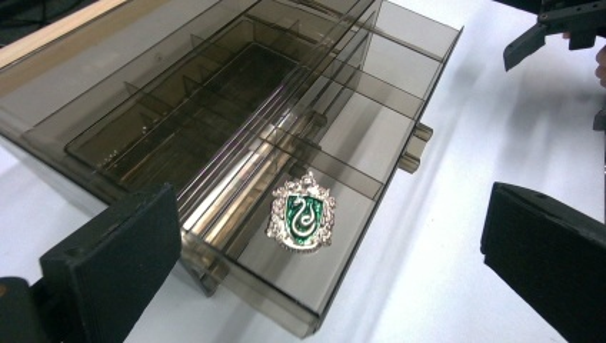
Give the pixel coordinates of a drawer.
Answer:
(336, 187)

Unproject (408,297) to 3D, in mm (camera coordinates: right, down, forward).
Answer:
(74, 89, 217)

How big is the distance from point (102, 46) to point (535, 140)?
0.380 metres

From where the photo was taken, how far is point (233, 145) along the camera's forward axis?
141 millimetres

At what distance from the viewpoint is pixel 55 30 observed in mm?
347

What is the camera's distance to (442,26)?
0.720ft

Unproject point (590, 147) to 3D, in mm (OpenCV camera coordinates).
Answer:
(290, -24, 311)

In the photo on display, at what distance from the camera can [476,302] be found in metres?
0.219

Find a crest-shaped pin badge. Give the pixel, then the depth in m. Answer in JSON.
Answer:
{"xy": [300, 220], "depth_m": 0.150}

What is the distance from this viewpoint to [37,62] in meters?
0.164

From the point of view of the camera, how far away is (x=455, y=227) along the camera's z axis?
250 millimetres

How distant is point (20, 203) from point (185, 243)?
186 millimetres

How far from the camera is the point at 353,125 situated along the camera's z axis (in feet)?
0.984

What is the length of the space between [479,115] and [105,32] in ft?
1.098

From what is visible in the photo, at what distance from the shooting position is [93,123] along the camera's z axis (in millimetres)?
205

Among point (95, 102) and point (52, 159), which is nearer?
point (52, 159)

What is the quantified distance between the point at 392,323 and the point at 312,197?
11.8 centimetres

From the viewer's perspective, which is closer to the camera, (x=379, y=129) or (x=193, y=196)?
(x=193, y=196)

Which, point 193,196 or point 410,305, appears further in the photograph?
point 410,305
